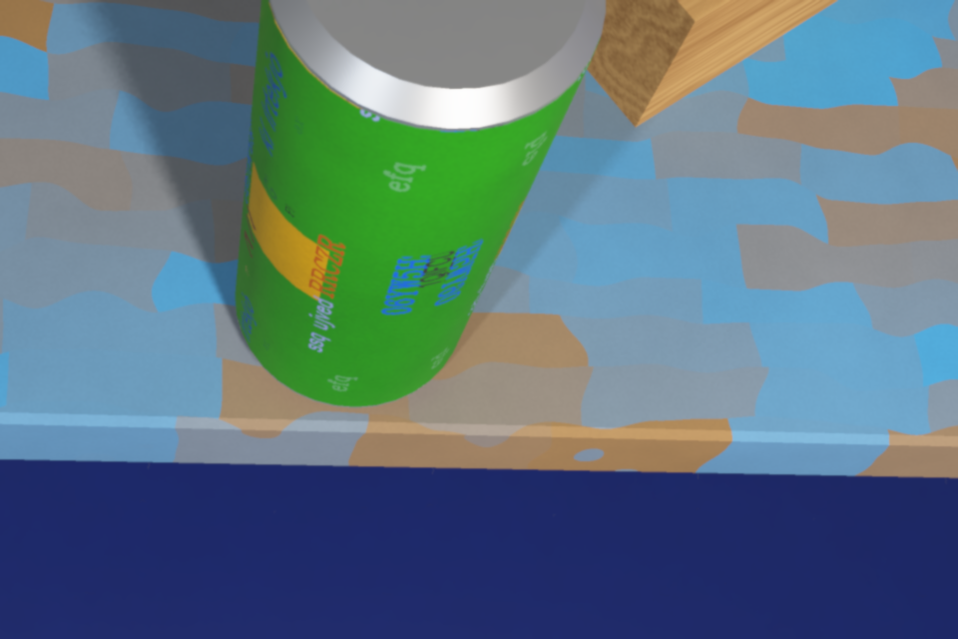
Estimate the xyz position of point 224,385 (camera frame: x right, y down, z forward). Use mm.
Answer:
(-57, 15, 330)

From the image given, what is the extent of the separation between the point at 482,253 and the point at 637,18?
108 millimetres

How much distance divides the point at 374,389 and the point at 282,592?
83.7cm

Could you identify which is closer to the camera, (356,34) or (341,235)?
(356,34)

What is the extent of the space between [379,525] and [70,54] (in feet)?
2.741

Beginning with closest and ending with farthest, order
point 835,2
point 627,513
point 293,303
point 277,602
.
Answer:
point 293,303
point 835,2
point 277,602
point 627,513

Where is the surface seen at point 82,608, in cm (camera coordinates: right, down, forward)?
(-29.5, 21.5, 109.3)

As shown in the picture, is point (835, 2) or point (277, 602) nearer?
point (835, 2)

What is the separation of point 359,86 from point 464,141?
18mm

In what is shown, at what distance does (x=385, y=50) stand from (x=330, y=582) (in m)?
0.957

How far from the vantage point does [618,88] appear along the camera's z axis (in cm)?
37.4

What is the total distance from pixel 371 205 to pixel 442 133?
0.090ft

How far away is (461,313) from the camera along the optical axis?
0.299m

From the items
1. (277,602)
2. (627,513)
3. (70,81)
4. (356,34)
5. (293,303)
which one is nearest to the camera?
(356,34)

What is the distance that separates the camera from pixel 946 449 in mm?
364

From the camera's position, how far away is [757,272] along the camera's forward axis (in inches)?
14.48

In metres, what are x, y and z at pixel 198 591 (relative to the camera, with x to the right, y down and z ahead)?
(-0.213, 0.206, 1.113)

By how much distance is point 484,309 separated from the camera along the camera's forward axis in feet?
1.148

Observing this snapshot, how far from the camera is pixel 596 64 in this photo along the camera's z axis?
0.376 m

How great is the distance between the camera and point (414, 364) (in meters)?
0.313

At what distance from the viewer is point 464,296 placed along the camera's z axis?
288mm

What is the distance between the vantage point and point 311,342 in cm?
30.0

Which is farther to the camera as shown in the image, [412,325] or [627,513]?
[627,513]
